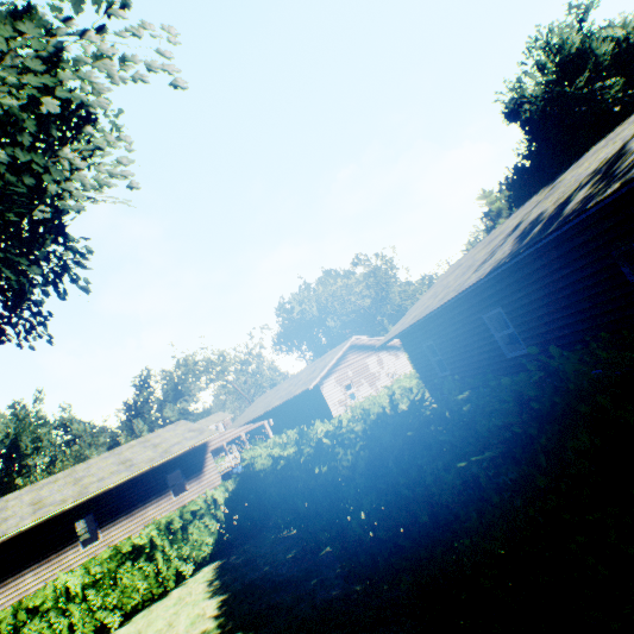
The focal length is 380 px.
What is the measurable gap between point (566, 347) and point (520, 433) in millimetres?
8979

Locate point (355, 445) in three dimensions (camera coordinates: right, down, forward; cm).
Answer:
(54, 184, 554)

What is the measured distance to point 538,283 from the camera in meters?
10.3

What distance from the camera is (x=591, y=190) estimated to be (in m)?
7.66

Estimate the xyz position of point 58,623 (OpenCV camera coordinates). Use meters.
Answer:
(-7.70, 9.14, 11.55)

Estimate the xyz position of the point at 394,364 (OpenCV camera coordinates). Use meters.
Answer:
(6.90, 4.22, 34.26)

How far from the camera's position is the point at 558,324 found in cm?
1029

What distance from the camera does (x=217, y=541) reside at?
14.5 m

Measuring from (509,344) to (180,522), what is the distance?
1769 cm

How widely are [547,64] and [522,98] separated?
34.5 ft

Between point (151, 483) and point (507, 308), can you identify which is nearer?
point (507, 308)

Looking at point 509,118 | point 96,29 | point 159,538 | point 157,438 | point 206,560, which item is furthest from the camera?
point 509,118

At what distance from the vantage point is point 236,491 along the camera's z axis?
1550 cm

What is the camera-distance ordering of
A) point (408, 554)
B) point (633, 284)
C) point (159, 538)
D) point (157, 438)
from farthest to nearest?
point (157, 438) → point (159, 538) → point (633, 284) → point (408, 554)

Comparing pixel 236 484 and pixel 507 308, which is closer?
pixel 507 308

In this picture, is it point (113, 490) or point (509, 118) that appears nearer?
point (113, 490)

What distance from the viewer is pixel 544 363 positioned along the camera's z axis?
2620mm

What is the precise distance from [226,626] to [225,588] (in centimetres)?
252

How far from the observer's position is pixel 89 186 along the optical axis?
10501mm

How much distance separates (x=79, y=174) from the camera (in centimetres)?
1047

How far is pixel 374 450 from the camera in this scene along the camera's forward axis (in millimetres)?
4760

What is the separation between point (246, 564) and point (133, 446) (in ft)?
59.1

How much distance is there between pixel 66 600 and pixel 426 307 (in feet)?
50.7
